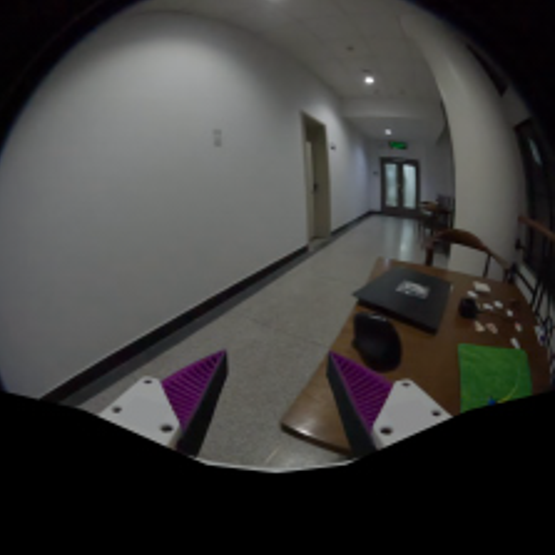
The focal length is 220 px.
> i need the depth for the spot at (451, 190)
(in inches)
176.8 in.
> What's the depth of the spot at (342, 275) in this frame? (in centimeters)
245.7 cm.
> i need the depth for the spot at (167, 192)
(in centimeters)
131.0 cm.
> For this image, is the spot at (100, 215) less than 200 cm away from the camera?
Yes.
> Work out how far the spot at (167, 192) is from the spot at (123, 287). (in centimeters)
72.3 cm.
